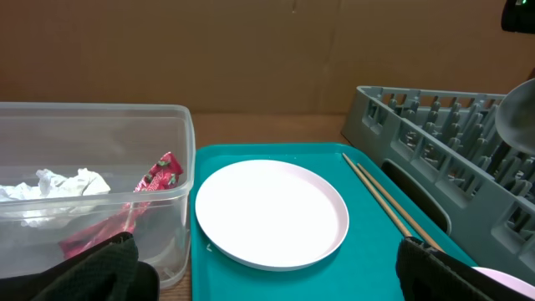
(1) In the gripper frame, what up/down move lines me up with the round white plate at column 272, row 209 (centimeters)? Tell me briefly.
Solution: Go 14.7 cm down.
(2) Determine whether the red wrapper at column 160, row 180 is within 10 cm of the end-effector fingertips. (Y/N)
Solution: N.
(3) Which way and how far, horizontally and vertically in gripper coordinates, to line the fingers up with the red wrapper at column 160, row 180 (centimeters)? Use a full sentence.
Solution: Move the gripper 11.5 cm to the left and 8.4 cm down.
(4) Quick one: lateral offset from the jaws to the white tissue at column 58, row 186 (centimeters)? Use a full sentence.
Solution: The left/right displacement of the white tissue at column 58, row 186 relative to the tool tip is 22.2 cm to the left.
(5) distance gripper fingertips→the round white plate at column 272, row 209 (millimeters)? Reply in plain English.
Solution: Straight-line range from the fingertips to the round white plate at column 272, row 209: 255 mm.
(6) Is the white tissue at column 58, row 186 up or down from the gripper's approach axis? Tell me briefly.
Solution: Move down.
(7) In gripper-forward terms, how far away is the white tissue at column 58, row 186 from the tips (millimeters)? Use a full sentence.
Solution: The forward offset of the white tissue at column 58, row 186 from the gripper's fingertips along the approach axis is 168 mm.
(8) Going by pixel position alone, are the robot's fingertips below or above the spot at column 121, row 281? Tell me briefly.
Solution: In the picture, the robot's fingertips are above the spot at column 121, row 281.
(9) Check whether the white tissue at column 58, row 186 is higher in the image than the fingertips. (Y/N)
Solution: Y.
